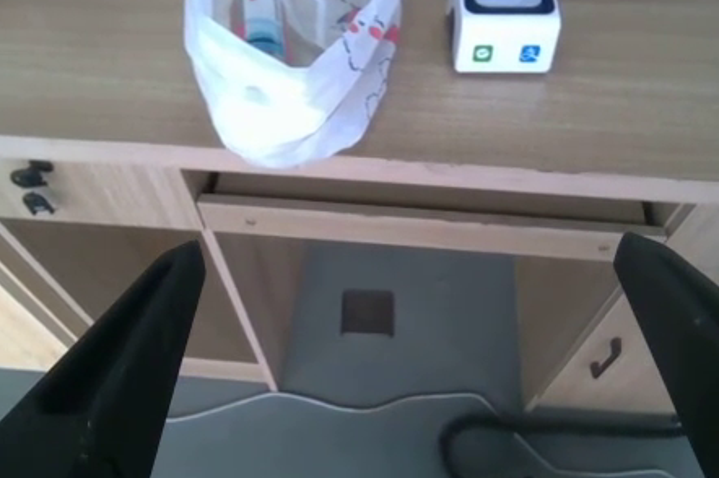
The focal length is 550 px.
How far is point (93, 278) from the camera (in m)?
0.898
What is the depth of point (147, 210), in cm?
60.1
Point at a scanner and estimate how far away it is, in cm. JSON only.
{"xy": [508, 18], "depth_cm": 50.0}
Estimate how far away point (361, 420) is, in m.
1.088
